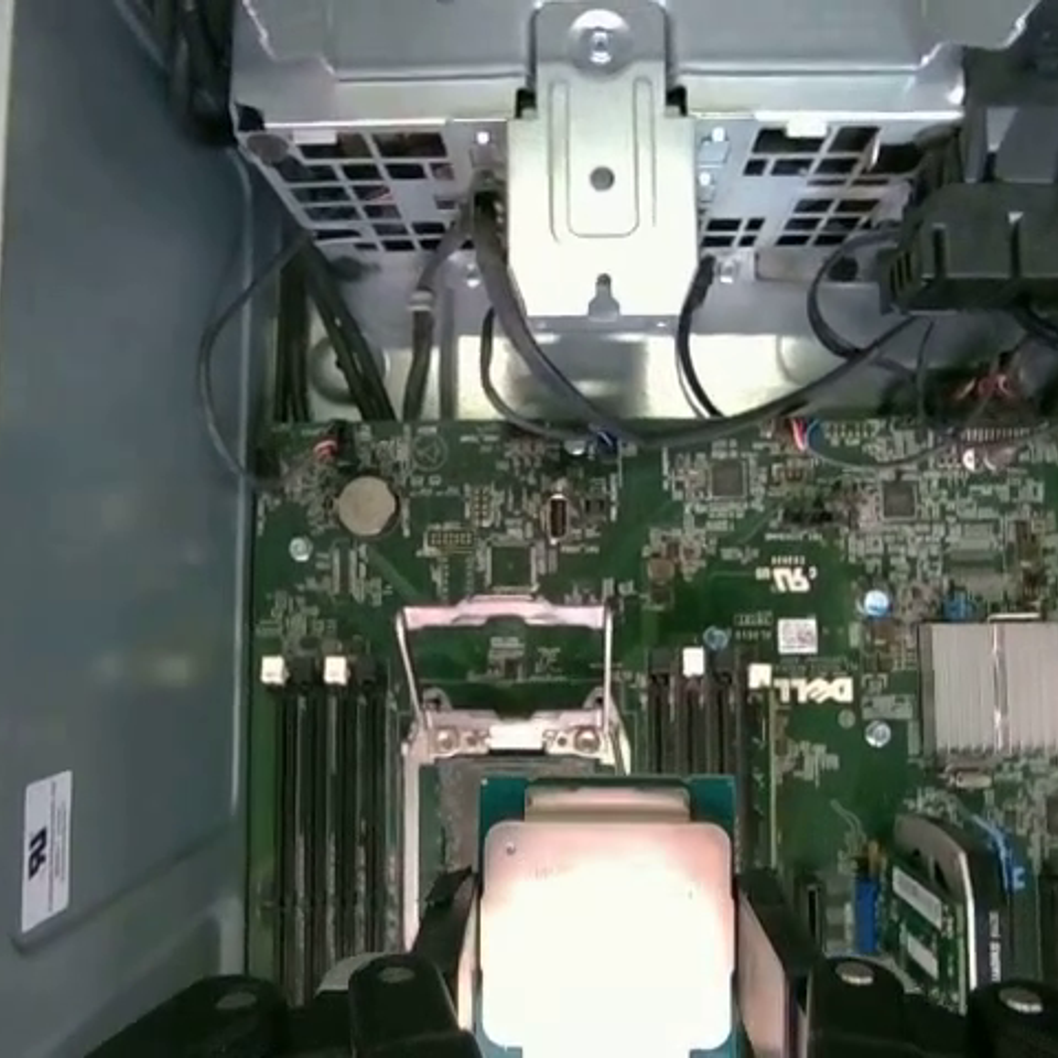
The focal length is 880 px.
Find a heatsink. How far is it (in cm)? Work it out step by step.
Pixel: (995, 691)
Endpoints: (994, 623), (998, 753)
Apparent size = √((998 - 994)² + (753 - 623)²) = 130 px
Real size ≈ 4.2 cm
Depth = focal length × real size / apparent size = 880 × 4.2 / 130 = 28.4 cm
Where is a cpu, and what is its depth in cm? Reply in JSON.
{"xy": [598, 929], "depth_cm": 14.6}
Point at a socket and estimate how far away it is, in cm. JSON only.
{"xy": [446, 821], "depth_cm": 29.0}
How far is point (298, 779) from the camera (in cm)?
29.3
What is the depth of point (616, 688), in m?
0.29
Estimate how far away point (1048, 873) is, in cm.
28.7
